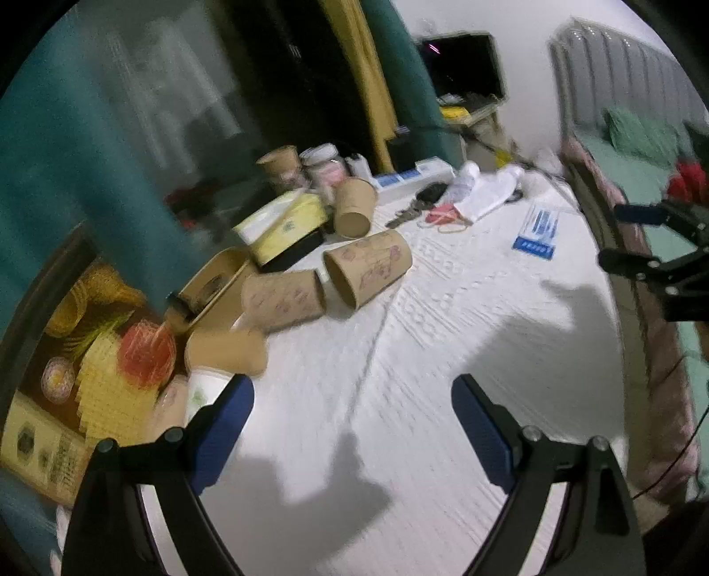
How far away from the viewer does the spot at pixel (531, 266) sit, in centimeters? 27.0 cm
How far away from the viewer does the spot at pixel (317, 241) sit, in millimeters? 440 mm
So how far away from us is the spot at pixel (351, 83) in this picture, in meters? 0.692 m
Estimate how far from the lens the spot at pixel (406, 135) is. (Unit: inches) 16.9 in
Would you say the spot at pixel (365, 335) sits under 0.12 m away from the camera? nope
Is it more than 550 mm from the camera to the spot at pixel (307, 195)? nope
